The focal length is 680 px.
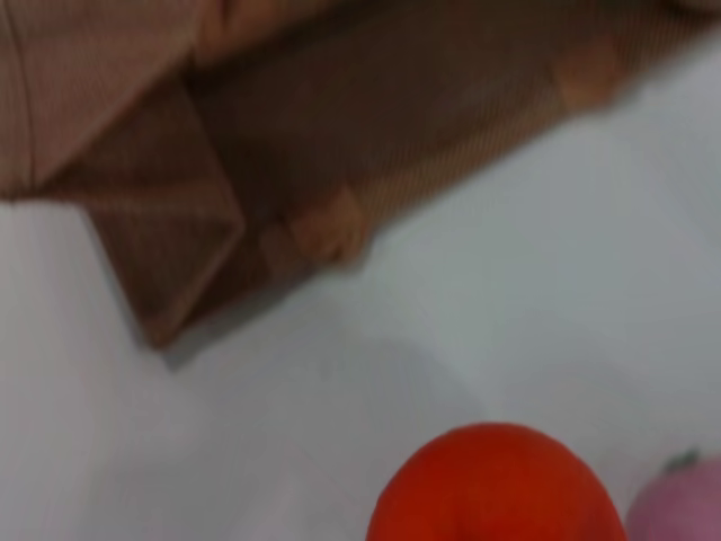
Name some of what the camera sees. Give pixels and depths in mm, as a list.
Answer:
- peach (685, 503): 280 mm

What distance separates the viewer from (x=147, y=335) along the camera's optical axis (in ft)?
1.08

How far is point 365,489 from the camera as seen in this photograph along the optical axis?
1.004 feet

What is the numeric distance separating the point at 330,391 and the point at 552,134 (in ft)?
0.60

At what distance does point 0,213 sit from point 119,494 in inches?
6.57

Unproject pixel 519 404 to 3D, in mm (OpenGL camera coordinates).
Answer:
(71, -61, -318)

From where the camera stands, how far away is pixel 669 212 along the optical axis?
0.35 m

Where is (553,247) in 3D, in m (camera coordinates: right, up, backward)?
(0.094, 0.013, -0.348)

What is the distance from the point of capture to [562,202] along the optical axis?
0.36m

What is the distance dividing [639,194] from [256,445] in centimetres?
23.1

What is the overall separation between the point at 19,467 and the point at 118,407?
1.95 inches

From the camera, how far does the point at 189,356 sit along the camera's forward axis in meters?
0.33

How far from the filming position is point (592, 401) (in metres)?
0.32

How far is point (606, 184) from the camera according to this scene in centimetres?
36.1

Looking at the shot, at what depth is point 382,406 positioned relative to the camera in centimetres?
32.0
